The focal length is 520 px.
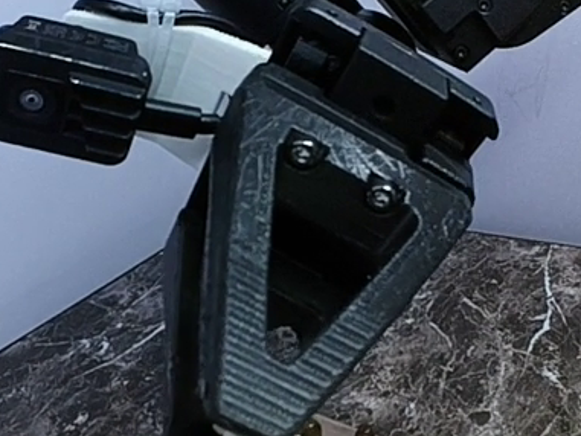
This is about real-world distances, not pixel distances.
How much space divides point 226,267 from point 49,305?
0.575m

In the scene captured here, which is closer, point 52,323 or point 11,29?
point 11,29

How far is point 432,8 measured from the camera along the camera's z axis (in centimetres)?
17.5

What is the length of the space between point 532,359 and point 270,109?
39.3 cm

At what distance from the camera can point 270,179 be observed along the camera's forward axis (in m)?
0.113

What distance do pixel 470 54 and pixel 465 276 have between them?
0.401 metres

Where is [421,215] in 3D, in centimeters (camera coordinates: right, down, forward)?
(3.2, 0.0, 12.4)

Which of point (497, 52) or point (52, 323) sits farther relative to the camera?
point (497, 52)

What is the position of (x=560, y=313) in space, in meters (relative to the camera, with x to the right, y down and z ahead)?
(0.264, 0.093, 0.460)

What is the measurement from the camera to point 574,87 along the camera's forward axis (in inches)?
22.03

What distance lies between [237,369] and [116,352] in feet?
1.490

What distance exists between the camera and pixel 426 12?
6.95 inches

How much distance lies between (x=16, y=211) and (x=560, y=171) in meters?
0.666

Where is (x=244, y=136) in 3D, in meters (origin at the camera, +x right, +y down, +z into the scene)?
(-0.010, -0.018, 0.115)

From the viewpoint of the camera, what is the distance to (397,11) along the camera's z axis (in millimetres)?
194

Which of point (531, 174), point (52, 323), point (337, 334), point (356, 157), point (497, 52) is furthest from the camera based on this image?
point (531, 174)

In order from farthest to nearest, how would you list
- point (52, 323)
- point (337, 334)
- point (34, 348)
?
point (52, 323) > point (34, 348) > point (337, 334)

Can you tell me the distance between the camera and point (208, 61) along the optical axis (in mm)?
149

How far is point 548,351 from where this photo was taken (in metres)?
0.418

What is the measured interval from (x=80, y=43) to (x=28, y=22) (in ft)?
0.056

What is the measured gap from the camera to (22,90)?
0.419 feet

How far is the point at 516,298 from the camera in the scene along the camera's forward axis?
49.6 cm

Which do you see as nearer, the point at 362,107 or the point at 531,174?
the point at 362,107
